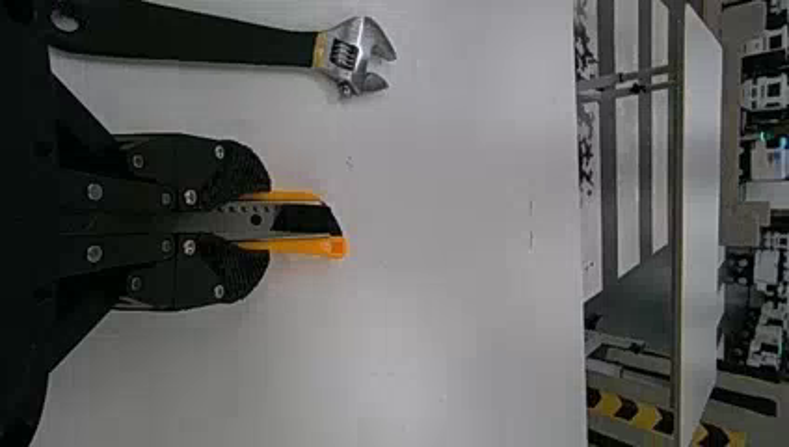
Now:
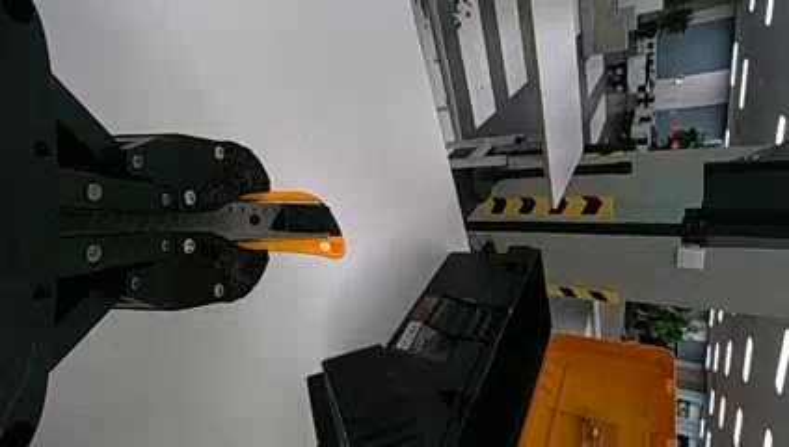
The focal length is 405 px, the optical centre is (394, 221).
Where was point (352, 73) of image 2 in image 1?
[519, 351]
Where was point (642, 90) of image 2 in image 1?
[773, 289]
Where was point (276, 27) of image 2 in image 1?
[466, 320]
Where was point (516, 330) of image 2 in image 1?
out of view
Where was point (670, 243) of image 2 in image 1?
out of view
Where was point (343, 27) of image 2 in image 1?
[522, 305]
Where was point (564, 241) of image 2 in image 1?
out of view
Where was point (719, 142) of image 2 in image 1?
out of view
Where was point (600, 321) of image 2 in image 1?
out of view
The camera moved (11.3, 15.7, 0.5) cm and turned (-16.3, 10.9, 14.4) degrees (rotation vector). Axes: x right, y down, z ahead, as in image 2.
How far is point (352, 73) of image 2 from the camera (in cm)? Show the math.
Same point in image 1: (519, 351)
Lens distortion: small
With the camera's turn undone = (519, 351) rotated by (16.3, -10.9, -14.4) degrees = (448, 207)
Disparity in y = 207 − 73 = 134 px
Pixels from centre = 207 − 221 = -14 px
Depth = (focal length × move down − pixels from centre × move ahead) ÷ disparity = (405 × 15.7 − (-14) × 0.5) ÷ 134 = (6358.5 − (-7)) ÷ 134 = 6365.5 ÷ 134 = 47.5 cm
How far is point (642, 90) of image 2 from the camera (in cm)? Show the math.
Same point in image 1: (773, 289)
Lens distortion: small
With the camera's turn undone = (773, 289) rotated by (16.3, -10.9, -14.4) degrees = (647, 96)
Disparity in y = 96 − 90 = 6 px, too small to triangulate
Depth by eye ≈ 942.1 cm
